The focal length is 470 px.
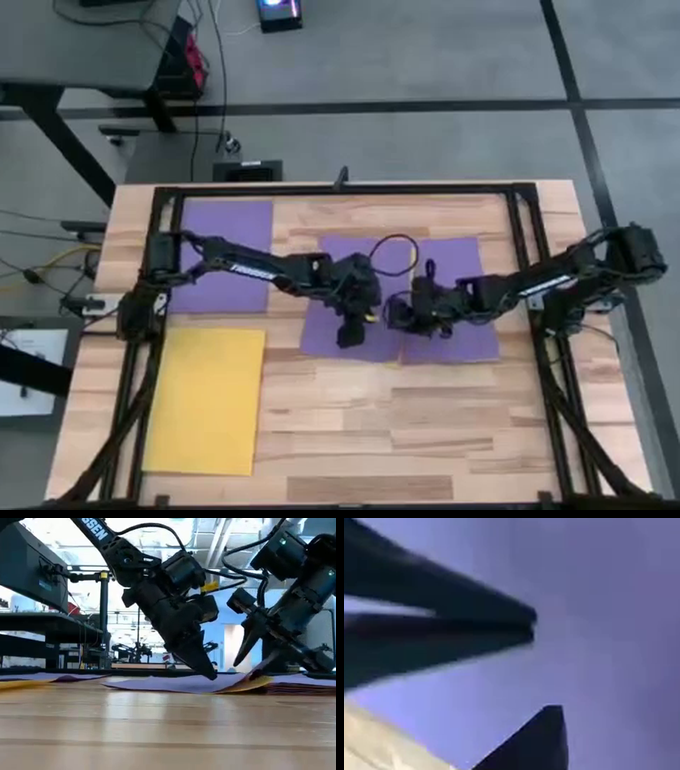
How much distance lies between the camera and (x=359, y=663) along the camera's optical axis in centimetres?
12.5

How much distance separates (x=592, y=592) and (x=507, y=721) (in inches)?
2.90

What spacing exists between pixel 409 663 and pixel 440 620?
0.046 feet

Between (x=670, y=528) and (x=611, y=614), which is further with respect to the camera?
(x=611, y=614)

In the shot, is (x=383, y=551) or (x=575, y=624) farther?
(x=575, y=624)

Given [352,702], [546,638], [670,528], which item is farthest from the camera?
[352,702]

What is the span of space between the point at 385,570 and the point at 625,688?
0.239 feet

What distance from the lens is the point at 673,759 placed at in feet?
0.426

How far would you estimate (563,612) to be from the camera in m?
0.151

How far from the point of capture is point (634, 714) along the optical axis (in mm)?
138

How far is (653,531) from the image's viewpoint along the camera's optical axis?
118mm

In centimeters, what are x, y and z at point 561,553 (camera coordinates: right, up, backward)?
(1.6, 2.8, -14.5)

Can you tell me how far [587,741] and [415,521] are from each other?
11.3cm

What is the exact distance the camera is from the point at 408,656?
128mm

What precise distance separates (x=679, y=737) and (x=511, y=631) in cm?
5.6

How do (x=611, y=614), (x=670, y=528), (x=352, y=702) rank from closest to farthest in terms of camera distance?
1. (x=670, y=528)
2. (x=611, y=614)
3. (x=352, y=702)

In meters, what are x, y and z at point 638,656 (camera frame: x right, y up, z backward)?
(0.036, -0.004, -0.131)

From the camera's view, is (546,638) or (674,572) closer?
(674,572)

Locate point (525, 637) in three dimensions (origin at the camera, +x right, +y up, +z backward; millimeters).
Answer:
(4, 2, -138)

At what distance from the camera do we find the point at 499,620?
0.137 m

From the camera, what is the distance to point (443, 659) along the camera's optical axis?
0.432 ft

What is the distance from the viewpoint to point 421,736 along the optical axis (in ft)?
0.817
